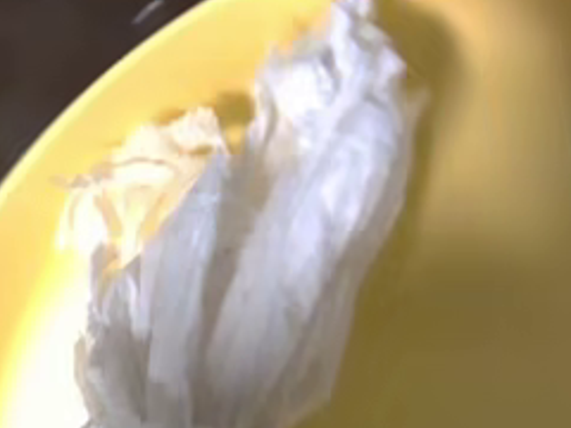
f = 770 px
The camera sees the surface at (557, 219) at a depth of 0.120 m.
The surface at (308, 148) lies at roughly 0.106 m from the camera.
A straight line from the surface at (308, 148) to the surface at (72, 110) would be 0.034 m long.
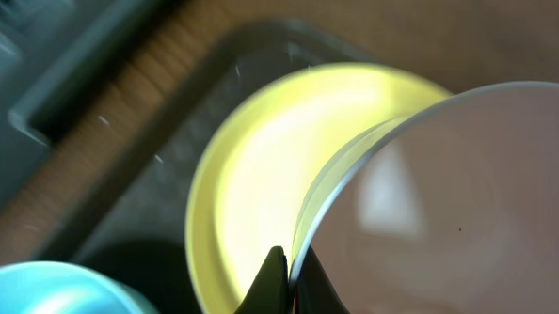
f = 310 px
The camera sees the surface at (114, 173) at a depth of 0.190 m.
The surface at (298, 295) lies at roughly 0.066 m from the camera.
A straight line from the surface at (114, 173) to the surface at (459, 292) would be 0.193 m long.
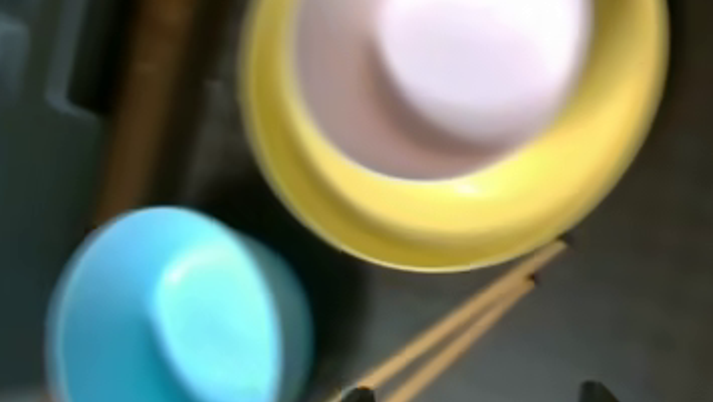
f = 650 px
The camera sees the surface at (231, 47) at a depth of 0.346 m.
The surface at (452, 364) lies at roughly 0.281 m from the camera.
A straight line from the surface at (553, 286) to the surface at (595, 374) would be 0.039 m long.
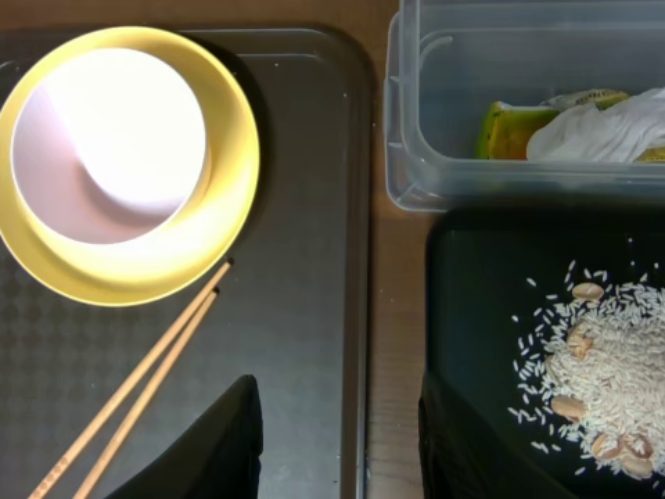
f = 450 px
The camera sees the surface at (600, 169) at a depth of 0.195 m.
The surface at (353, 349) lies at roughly 0.292 m from the camera.
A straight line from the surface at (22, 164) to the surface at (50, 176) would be 0.018 m long.
